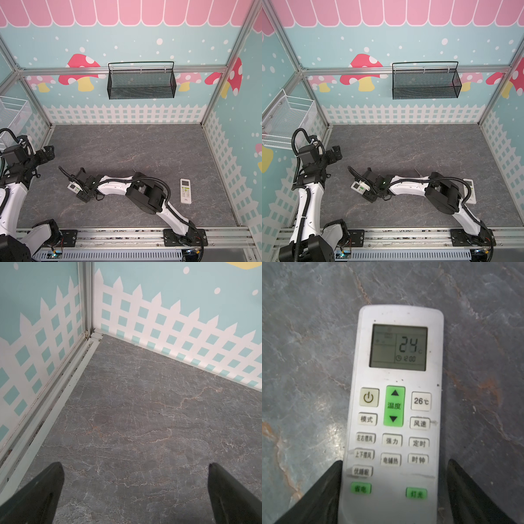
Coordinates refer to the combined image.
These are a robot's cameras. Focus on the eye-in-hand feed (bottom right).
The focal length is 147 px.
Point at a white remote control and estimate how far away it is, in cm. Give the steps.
Pixel: (400, 379)
Opposite edges: (348, 413), (441, 417)
Size in pixels = √((441 - 348)² + (417 - 413)²) = 93 px
Physical size ≈ 5.4 cm
Distance = focal length × physical size / size in pixels = 147 × 5.4 / 93 = 8.5 cm
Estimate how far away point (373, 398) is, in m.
0.085
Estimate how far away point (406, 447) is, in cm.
8.2
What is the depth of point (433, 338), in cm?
9.1
